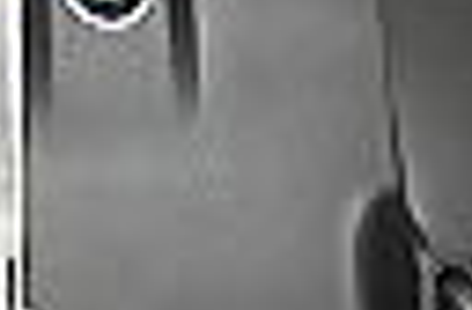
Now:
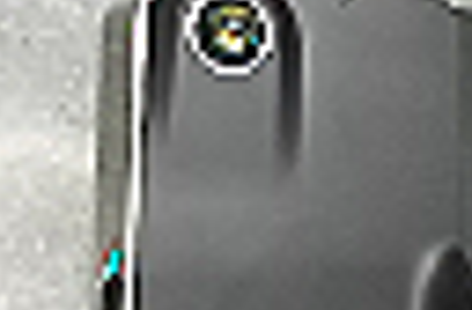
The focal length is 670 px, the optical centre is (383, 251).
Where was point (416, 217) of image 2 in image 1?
[340, 162]
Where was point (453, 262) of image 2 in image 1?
[385, 205]
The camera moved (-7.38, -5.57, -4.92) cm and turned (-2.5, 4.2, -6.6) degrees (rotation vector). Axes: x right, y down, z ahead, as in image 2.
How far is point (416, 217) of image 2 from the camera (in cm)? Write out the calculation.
Match in image 1: (340, 162)
Lens distortion: small
With the camera's turn undone = (340, 162) rotated by (2.5, -4.2, 6.6) degrees = (302, 124)
Parallax in x = 302 - 416 = -114 px
Pixels from centre = 302 - 383 = -81 px
Depth = (focal length * move right - pixels from centre * move ahead) / parallax = (670 * (-7.38) - (-81) * (-4.92)) / (-114) = (-4944.6 - 398.52) / (-114) = -5343.12 / (-114) = 46.9 cm
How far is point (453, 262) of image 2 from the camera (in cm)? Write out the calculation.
Match in image 1: (385, 205)
Lens distortion: small
With the camera's turn undone = (385, 205) rotated by (2.5, -4.2, 6.6) degrees = (343, 173)
Parallax in x = 343 - 453 = -110 px
Pixels from centre = 343 - 383 = -40 px
Depth = (focal length * move right - pixels from centre * move ahead) / parallax = (670 * (-7.38) - (-40) * (-4.92)) / (-110) = (-4944.6 - 196.8) / (-110) = -5141.4 / (-110) = 46.7 cm
